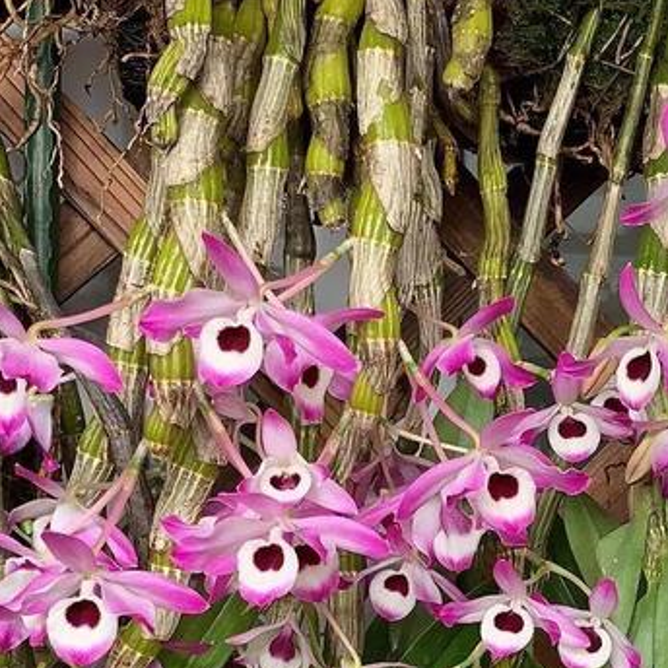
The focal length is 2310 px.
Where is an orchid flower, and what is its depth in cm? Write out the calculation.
Location: (274, 527)
Edges: (175, 558), (354, 503)
Span in pixels = √((354 - 175)² + (558 - 503)²) = 187 px
Actual span ≈ 5.7 cm
Depth = focal length × actual span / span in pixels = 2310 × 5.7 / 187 = 70.4 cm
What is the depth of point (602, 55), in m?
0.799
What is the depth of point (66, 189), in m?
0.835
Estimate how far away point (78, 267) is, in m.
0.838
